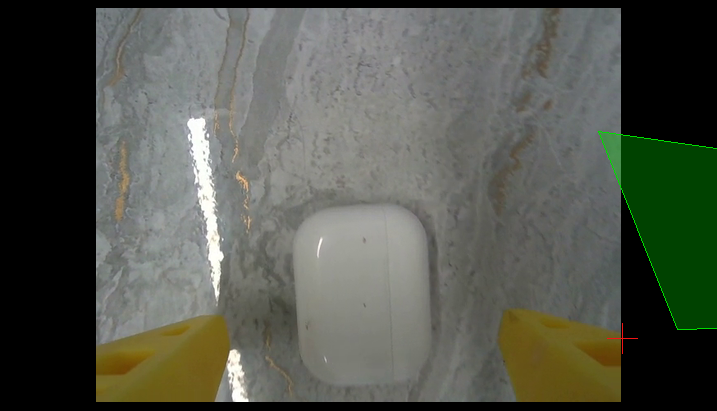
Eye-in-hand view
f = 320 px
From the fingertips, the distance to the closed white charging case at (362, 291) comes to 1 centimeter.
